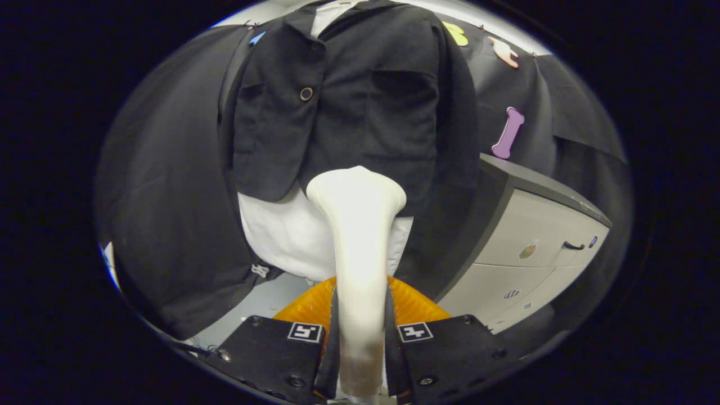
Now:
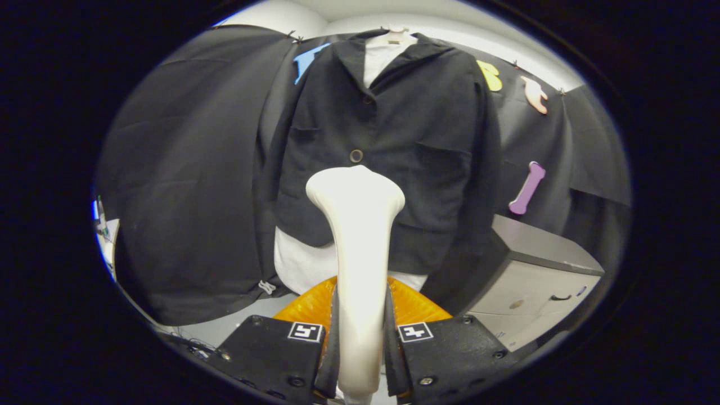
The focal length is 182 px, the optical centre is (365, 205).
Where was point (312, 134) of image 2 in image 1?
[260, 88]
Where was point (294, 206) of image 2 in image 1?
[249, 162]
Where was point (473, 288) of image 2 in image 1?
[471, 232]
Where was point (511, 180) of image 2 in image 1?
[490, 123]
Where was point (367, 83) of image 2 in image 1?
[315, 35]
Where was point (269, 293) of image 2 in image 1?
[263, 277]
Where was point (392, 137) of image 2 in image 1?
[343, 69]
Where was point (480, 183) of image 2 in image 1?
[454, 109]
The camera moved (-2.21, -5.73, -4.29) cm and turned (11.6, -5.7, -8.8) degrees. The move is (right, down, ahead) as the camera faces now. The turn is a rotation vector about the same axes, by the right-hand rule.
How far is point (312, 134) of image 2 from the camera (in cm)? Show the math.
Same point in image 1: (260, 88)
Lens distortion: too large to triangulate
Depth by eye: about 30.4 cm
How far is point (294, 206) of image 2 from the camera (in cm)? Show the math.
Same point in image 1: (249, 162)
Lens distortion: too large to triangulate
Depth by eye: about 33.1 cm
